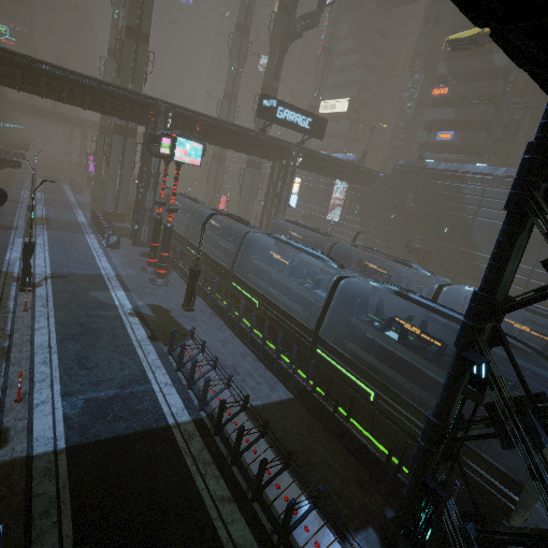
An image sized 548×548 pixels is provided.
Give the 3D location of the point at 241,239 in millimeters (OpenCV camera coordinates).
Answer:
(-2042, -2214, 21363)

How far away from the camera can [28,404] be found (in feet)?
34.3

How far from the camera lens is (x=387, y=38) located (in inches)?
2373

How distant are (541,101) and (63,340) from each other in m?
49.9

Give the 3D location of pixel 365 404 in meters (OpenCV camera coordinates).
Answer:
(3.40, 4.80, 12.92)

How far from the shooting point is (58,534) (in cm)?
734

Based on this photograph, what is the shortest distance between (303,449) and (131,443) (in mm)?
5210

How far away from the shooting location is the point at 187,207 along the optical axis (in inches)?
1190

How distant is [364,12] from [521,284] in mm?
57629

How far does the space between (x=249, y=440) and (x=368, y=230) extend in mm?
36746

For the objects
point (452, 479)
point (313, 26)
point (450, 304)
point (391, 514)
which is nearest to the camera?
point (391, 514)

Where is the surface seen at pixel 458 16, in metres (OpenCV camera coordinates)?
(24.35, -34.06, 44.03)

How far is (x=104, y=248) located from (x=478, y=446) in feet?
87.9

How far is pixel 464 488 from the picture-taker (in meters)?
10.0

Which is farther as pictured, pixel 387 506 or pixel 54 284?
pixel 54 284

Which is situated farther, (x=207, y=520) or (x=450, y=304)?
(x=450, y=304)

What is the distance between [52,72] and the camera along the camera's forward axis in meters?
22.3

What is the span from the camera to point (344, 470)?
10.8 meters

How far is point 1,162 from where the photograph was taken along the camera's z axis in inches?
1120

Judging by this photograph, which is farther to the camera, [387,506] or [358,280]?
[358,280]

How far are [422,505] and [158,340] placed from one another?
11732 mm

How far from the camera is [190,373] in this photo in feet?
41.1

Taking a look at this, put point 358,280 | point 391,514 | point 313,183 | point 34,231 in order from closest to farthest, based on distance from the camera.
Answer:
point 391,514 → point 358,280 → point 34,231 → point 313,183
